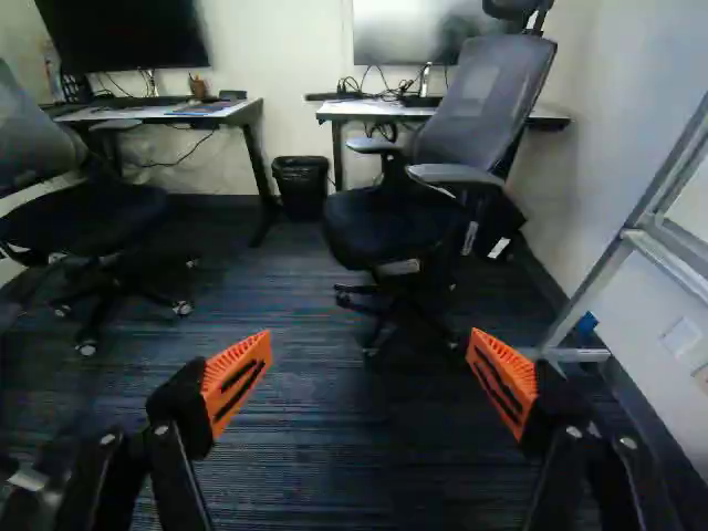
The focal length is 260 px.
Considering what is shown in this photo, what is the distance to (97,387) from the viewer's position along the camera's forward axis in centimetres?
98.5

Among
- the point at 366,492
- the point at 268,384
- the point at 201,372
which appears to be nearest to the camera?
the point at 201,372

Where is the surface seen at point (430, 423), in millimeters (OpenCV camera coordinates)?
(236, 508, 919)

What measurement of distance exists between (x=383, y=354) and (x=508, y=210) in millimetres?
1158

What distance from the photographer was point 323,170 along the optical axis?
1834 millimetres

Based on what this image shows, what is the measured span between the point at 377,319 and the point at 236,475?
30.20 inches

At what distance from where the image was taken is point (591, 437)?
0.346 ft

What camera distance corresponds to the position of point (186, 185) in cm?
205.2

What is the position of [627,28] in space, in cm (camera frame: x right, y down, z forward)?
(101.3, -95.2, 94.3)

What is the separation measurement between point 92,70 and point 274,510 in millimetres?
2318

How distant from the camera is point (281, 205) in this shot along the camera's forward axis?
2.12m

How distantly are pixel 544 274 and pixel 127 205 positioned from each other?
1.99m

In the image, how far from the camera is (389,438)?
2.888ft

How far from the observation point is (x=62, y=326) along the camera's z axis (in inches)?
46.88

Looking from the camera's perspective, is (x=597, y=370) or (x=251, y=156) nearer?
(x=597, y=370)

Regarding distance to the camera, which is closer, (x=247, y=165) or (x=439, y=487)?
(x=439, y=487)

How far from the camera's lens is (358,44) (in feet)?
4.58

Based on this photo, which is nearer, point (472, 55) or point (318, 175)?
point (472, 55)

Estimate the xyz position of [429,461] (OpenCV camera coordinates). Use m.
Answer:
(0.210, 0.583, 0.831)

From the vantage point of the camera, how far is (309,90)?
1.65m

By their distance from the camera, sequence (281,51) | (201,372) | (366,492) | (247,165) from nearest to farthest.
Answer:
(201,372), (366,492), (281,51), (247,165)

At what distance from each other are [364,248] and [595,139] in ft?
3.84

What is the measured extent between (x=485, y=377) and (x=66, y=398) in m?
1.46
